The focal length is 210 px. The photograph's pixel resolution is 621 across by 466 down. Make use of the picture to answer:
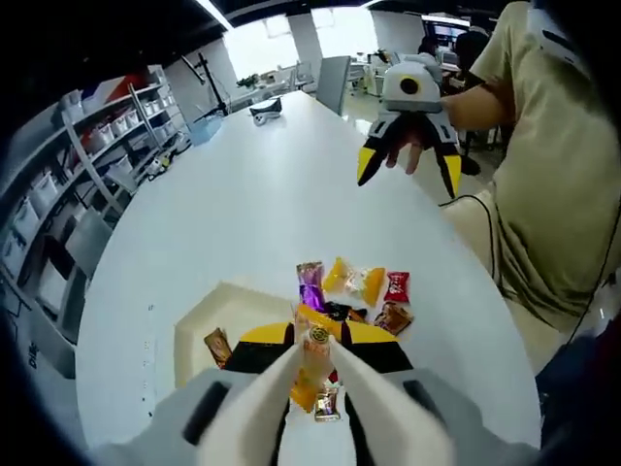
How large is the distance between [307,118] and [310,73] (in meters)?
3.907

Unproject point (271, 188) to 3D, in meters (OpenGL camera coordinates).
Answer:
(-0.100, 0.101, -0.457)

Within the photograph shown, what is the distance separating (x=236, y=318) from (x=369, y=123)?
2.790 metres

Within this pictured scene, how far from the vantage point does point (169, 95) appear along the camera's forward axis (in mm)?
2578

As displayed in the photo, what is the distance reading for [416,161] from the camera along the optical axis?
0.889ft

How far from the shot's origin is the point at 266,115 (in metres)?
0.852

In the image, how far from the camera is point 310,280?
264 mm

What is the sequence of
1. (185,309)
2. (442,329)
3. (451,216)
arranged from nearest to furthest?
(442,329)
(185,309)
(451,216)

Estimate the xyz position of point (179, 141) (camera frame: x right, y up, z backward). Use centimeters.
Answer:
(-83.6, 56.8, -97.7)

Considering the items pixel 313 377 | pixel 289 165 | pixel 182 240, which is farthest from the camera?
pixel 289 165

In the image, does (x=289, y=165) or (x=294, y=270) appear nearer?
(x=294, y=270)

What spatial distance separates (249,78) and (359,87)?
2327 millimetres

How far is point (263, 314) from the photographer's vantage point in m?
0.253

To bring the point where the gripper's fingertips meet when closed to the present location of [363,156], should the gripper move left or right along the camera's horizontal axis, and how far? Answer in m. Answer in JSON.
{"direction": "right", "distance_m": 0.060}

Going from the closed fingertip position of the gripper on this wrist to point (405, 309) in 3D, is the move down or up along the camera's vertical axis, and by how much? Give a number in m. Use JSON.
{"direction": "down", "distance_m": 0.044}

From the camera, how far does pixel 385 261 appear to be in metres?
0.274

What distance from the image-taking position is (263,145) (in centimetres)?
66.0

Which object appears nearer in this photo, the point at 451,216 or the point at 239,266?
the point at 239,266

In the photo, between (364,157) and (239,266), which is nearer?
(364,157)

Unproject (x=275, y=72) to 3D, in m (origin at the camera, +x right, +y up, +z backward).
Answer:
(-0.659, 2.670, -2.594)

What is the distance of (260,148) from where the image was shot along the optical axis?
651mm

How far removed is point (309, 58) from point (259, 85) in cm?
240.6

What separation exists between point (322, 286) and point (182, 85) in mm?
4816

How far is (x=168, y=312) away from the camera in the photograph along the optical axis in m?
0.290

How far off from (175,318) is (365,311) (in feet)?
1.043

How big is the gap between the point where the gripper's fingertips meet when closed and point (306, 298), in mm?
128

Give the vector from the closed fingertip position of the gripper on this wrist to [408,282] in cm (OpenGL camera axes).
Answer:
(12.7, -1.6, -12.1)
